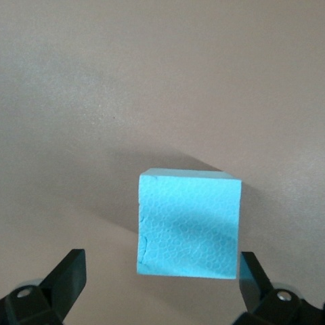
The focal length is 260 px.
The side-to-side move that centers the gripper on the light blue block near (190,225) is 17 mm to the right.
